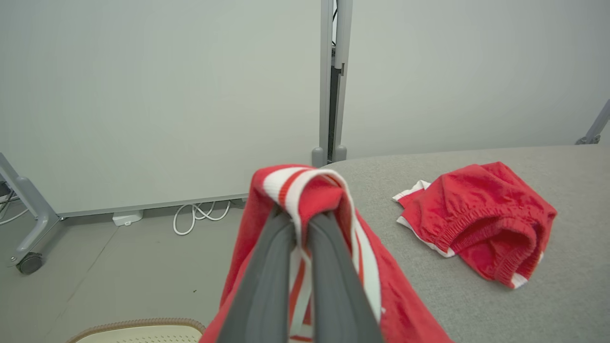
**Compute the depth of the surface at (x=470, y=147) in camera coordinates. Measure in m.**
Approx. 0.855 m.

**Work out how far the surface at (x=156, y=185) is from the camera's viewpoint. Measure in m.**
Approx. 0.770 m.

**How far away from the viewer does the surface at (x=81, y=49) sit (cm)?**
Approx. 52.7 cm.

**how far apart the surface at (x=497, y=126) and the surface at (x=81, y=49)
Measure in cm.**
Approx. 126.5 cm.

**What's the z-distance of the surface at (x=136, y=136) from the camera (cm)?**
Approx. 66.8 cm.

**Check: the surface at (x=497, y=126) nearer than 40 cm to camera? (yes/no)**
No.

